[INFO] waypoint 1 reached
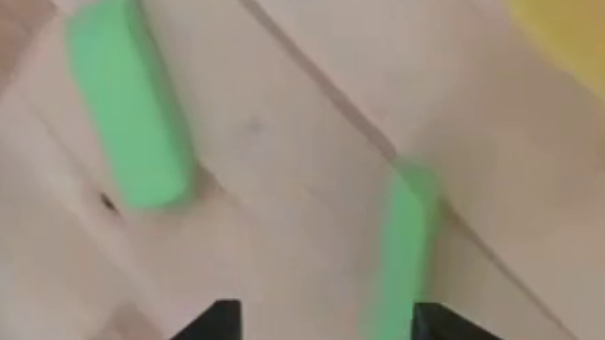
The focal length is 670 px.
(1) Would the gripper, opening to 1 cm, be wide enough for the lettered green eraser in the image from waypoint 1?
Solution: No.
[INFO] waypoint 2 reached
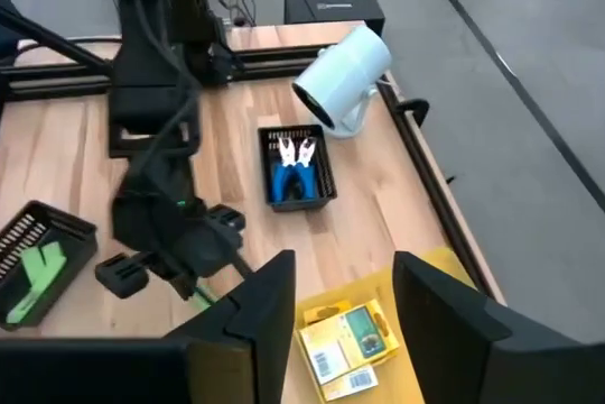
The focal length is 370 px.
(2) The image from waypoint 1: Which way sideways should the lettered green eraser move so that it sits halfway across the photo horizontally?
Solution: Right.
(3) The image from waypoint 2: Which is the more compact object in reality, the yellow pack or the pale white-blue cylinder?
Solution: The yellow pack.
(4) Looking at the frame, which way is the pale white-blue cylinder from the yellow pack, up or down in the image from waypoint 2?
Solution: Up.
